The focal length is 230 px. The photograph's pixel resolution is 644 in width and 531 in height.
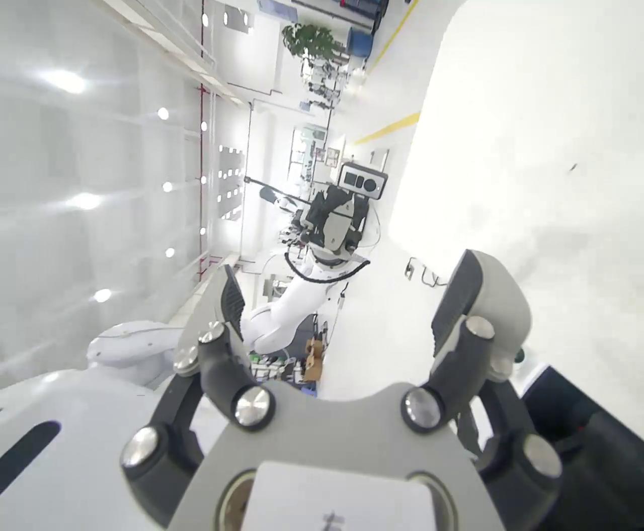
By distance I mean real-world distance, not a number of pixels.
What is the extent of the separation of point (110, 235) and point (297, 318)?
592.2cm

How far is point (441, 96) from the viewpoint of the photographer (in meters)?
0.547

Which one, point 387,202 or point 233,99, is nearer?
point 387,202

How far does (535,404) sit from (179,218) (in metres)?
7.695

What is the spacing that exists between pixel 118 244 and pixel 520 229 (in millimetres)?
6413

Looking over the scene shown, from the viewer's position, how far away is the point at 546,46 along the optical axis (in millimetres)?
308

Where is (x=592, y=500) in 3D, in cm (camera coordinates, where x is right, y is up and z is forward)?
(47.1, -47.3, 40.8)

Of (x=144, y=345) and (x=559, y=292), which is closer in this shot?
(x=559, y=292)

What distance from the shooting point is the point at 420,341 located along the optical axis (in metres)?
1.588

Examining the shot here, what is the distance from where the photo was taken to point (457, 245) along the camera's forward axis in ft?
1.344

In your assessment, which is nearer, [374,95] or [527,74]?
[527,74]

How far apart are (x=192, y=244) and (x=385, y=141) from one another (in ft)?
21.859

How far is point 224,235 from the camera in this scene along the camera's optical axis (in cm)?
769.5

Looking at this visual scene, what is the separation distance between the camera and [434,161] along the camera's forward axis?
0.530 m

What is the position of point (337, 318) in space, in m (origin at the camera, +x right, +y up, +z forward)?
(-0.071, -1.243, 3.980)

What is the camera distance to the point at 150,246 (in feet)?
17.652

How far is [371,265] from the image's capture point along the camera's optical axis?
2781mm
